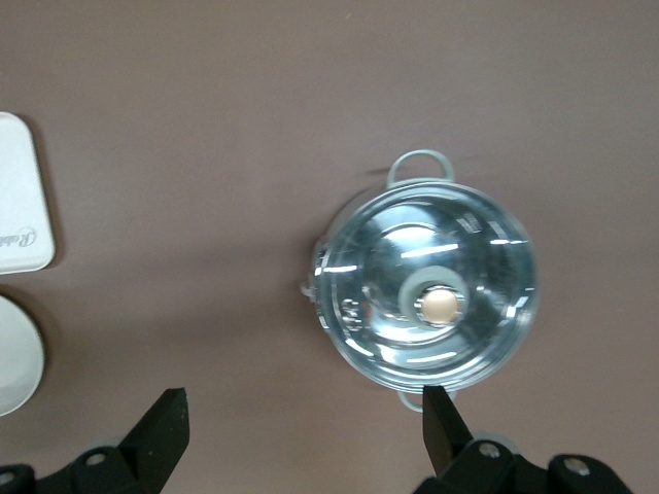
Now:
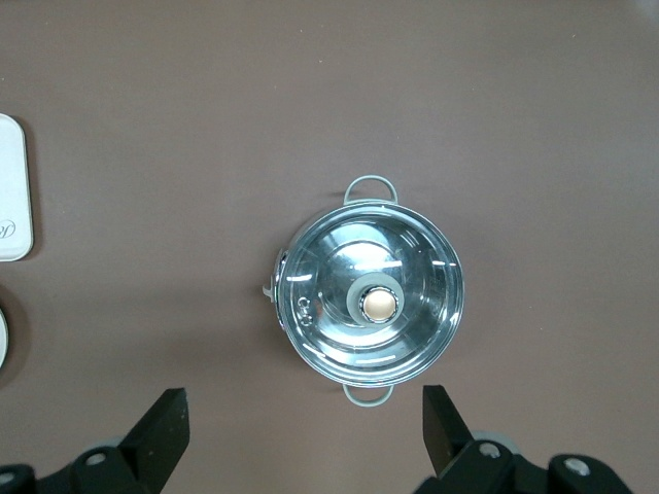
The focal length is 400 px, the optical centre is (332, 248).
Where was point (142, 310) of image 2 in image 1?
[174, 313]
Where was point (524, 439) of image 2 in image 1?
[602, 433]
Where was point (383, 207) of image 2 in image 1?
[435, 187]
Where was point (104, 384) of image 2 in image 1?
[144, 390]
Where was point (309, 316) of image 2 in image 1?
[357, 319]
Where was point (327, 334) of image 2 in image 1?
[376, 333]
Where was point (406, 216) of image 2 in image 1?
[462, 197]
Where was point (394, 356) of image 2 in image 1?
[453, 353]
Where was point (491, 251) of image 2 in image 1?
[560, 225]
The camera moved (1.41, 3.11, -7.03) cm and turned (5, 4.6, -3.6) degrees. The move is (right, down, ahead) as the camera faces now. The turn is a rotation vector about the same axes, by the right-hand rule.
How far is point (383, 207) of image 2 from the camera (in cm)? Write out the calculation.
Match in image 1: (435, 187)
Lens distortion: small
Without the rotation = (435, 187) rotated by (-5, -4.6, 3.6) degrees = (403, 228)
Shift in y = 228 - 207 = 21 px
Pixels from centre = 228 - 248 = -20 px
Depth = (focal length × move down - pixels from centre × move ahead) / shift = (400 × 3.11 - (-20) × (-7.03)) / 21 = (1244 - 140.6) / 21 = 1103.4 / 21 = 52.5 cm
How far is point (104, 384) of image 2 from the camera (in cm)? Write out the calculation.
Match in image 1: (144, 390)
Lens distortion: small
Without the rotation = (144, 390) rotated by (-5, -4.6, 3.6) degrees = (85, 424)
Shift in y = 424 - 384 = 40 px
Pixels from centre = 424 - 248 = 176 px
Depth = (focal length × move down - pixels from centre × move ahead) / shift = (400 × 3.11 - 176 × (-7.03)) / 40 = (1244 - (-1237.28)) / 40 = 2481.28 / 40 = 62.0 cm
